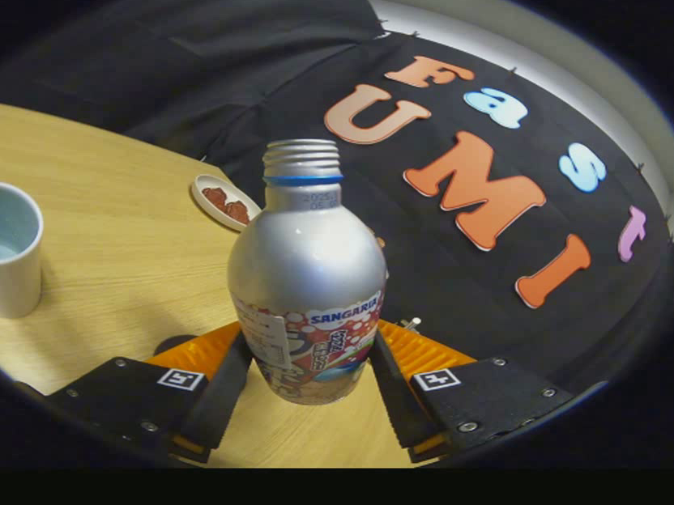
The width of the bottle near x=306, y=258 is 6.2 cm.
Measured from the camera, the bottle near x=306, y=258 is 8.8 cm away.
